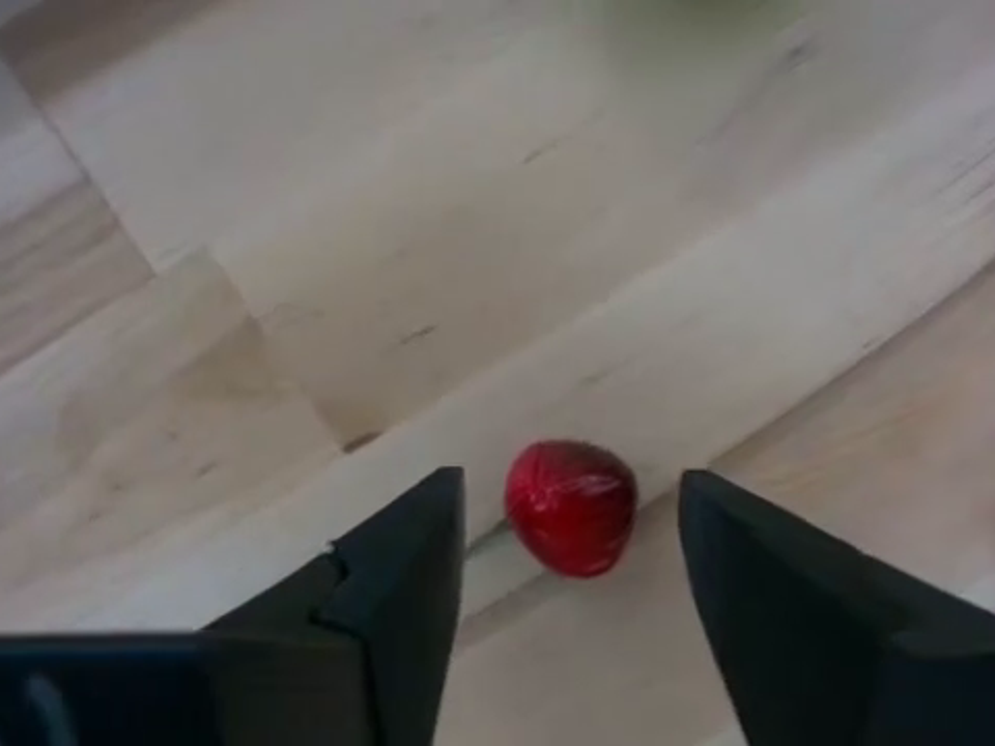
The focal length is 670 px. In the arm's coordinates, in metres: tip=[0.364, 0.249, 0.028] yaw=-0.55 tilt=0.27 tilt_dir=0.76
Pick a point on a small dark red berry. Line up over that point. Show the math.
Small dark red berry: at (571, 504)
Spot straight below the gripper: (572, 490)
Error right in the image ≈ 0.000 m
Error up in the image ≈ -0.001 m
Image right, in the arm's axes = (cos(yaw), sin(yaw)) = (cos(-0.55), sin(-0.55)) = (0.853, -0.523)
Image up, in the arm's axes = (-sin(yaw), cos(yaw)) = (0.523, 0.853)
Move = error right × image right + error up × image up = 0.000 × (0.853, -0.523) + (-0.001) × (0.523, 0.853) = (-0.001, -0.001) m
New position = tip + move = (0.364, 0.249) + (-0.001, -0.001) = (0.363, 0.248) m
Distance to move = √((-0.001)² + (-0.001)²) = 0.001 m
Already lined up (within 0.02 m)? 0.001 < 0.02, so yes
